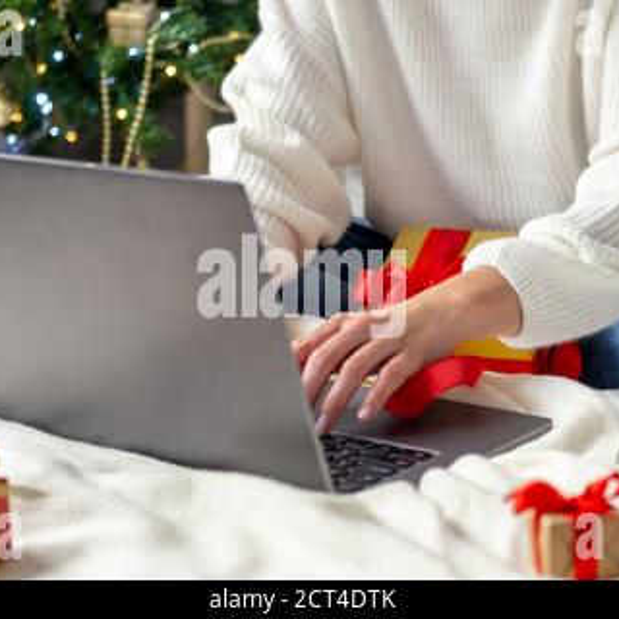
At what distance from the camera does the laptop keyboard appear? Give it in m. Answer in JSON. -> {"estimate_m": 1.55}
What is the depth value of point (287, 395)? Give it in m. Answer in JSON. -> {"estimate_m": 1.41}
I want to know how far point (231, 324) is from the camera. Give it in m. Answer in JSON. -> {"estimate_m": 1.41}
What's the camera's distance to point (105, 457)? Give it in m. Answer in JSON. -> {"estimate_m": 1.54}
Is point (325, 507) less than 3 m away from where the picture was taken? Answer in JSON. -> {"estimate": true}
